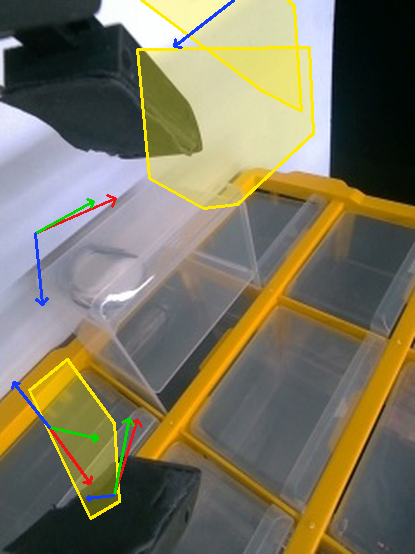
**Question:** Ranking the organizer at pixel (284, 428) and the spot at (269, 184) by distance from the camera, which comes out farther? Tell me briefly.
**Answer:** The spot at (269, 184), by depth.

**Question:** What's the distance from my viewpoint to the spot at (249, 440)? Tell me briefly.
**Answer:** Estimated at 22.5 centimetres.

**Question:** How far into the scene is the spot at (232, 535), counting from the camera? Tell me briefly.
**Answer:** 19.3 centimetres, roughly.

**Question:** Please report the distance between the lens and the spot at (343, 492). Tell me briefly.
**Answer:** That's 20.1 centimetres.

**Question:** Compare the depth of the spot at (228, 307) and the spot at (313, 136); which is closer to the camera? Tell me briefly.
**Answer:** That's the spot at (228, 307).

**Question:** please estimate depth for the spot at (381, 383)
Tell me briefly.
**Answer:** The depth is 22.8 centimetres.

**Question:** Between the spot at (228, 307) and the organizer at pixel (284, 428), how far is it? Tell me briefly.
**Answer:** Best guess: 10.1 centimetres.

